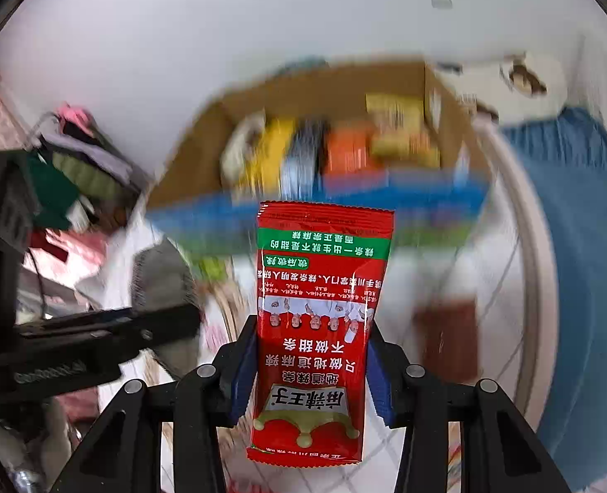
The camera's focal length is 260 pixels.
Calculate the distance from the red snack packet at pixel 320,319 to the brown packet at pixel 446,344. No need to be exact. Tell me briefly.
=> About 0.17 meters apart.
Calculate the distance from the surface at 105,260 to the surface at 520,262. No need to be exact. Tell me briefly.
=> About 2.23 meters apart.
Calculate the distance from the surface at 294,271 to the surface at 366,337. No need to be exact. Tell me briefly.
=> About 0.04 meters apart.
